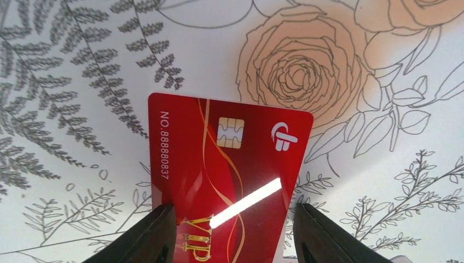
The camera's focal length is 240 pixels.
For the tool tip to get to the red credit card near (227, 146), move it 0.4 centimetres left, 3.2 centimetres up and 0.0 centimetres forward.
